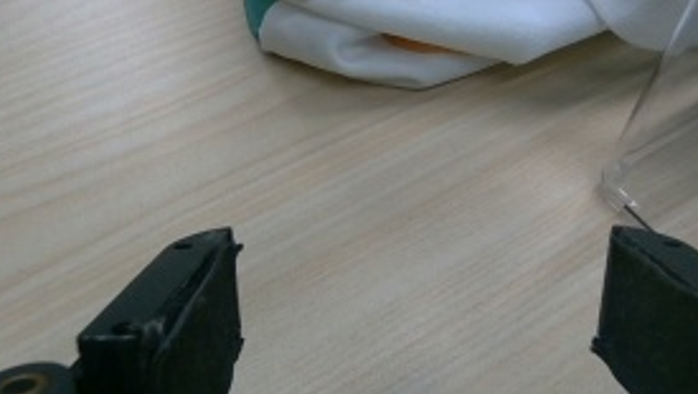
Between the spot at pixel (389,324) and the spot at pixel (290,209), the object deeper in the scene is the spot at pixel (290,209).
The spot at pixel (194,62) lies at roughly 219mm from the camera.
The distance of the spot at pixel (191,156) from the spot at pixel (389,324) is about 89mm.
